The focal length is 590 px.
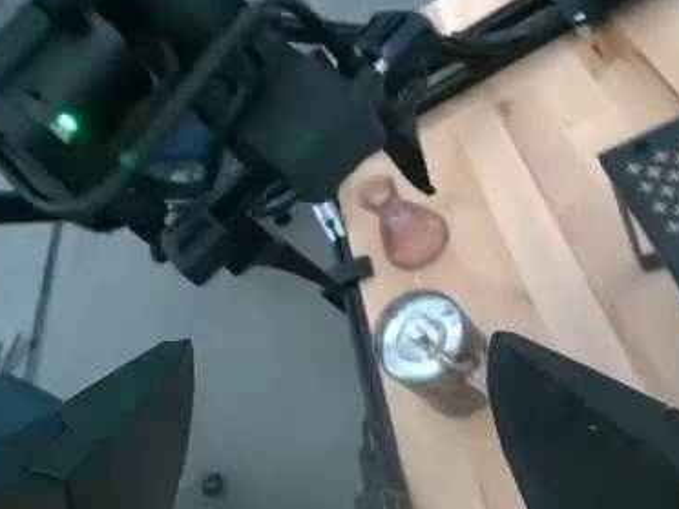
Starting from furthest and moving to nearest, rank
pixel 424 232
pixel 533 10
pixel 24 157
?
pixel 533 10 → pixel 424 232 → pixel 24 157

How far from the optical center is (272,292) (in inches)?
71.89

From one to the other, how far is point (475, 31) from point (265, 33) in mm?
499

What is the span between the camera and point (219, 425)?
1.68 m

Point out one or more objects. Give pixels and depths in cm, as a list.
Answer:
- silver holder [424, 343]: 45.5 cm

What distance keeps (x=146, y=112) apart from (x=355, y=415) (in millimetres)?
1321

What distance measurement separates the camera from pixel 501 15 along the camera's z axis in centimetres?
69.1

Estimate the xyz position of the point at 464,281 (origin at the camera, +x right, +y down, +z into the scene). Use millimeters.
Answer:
(115, 26, 562)

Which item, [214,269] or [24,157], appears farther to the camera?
[214,269]

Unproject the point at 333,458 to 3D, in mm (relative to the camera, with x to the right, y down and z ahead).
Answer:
(-19, 502, 1451)

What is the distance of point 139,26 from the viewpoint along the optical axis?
0.800ft

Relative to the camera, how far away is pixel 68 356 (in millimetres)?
2226

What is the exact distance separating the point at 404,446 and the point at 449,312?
13.4 centimetres

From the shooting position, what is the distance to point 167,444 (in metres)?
0.09

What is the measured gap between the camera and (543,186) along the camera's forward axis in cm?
56.9

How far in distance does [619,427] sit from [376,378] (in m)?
0.50

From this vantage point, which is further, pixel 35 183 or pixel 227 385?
pixel 227 385

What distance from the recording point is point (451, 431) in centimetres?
49.7
